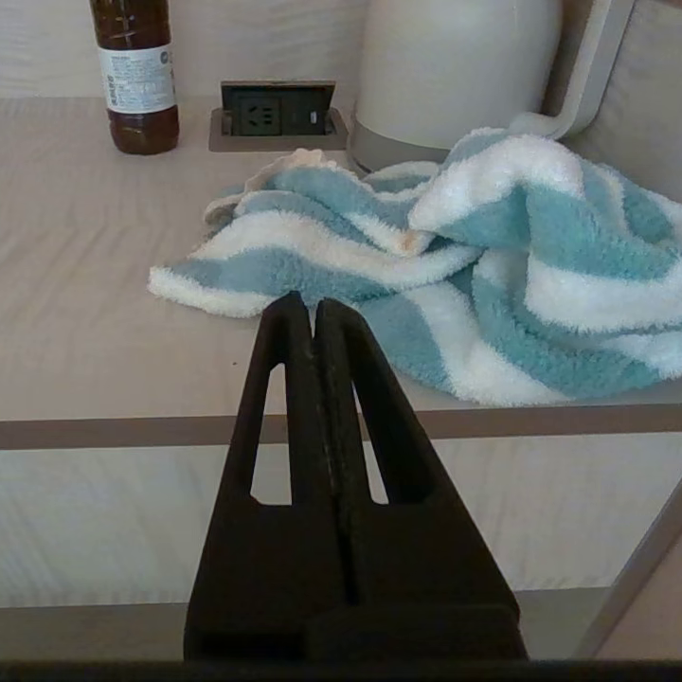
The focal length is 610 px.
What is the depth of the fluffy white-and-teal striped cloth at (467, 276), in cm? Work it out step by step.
True size ~ 12.2 cm
Opposite edges: (430, 386), (515, 135)
Size in the image = sqrt((515 - 430)**2 + (386 - 135)**2) = 265 px
Depth = focal length * true size / size in the image = 610 * 12.2 / 265 = 28.1 cm
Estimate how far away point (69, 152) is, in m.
0.571
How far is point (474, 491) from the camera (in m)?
0.335
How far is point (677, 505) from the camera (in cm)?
35.3
